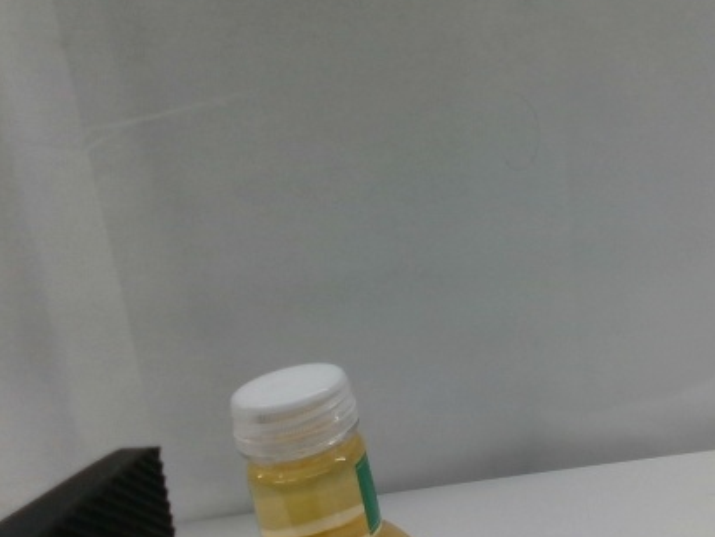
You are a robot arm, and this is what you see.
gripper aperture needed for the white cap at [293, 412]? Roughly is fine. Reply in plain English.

To fit around the white cap at [293, 412], the fingers should spread 0.04 meters.

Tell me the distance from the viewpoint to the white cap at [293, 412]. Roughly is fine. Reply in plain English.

From the lens, the white cap at [293, 412] is about 0.24 meters away.

